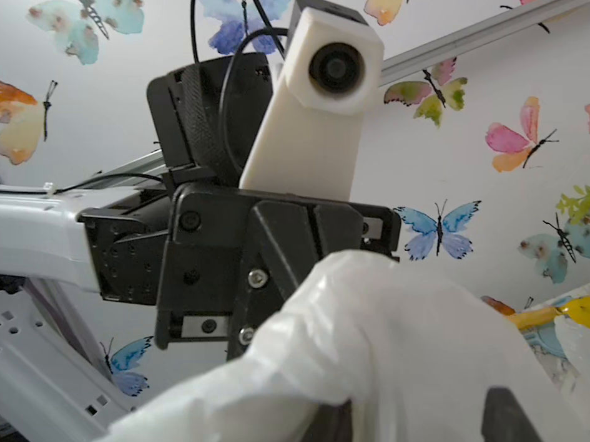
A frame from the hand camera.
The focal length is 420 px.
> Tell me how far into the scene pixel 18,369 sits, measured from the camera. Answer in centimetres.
39.5 centimetres
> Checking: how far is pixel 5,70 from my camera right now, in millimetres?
690 millimetres
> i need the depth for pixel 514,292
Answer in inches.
25.2 inches
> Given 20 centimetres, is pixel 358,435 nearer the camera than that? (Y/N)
Y
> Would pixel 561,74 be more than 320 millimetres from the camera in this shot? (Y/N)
Y
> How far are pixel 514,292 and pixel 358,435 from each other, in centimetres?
65.7 centimetres
